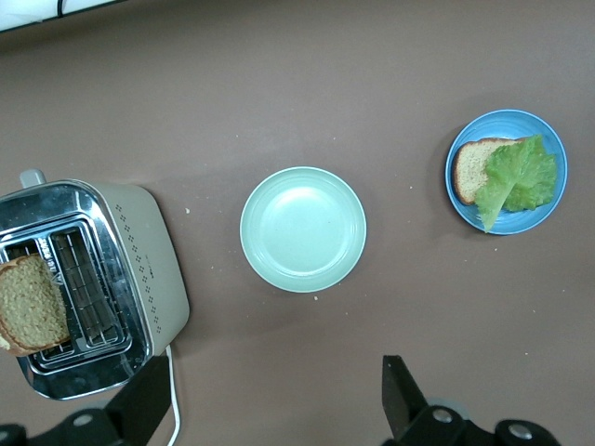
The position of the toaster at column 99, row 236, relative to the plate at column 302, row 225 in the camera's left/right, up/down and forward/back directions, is 9 inches to the left, 1 inch down and 7 inches back.
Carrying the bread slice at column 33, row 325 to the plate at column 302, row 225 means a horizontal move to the right in the frame.
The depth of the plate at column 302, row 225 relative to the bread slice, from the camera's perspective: farther.
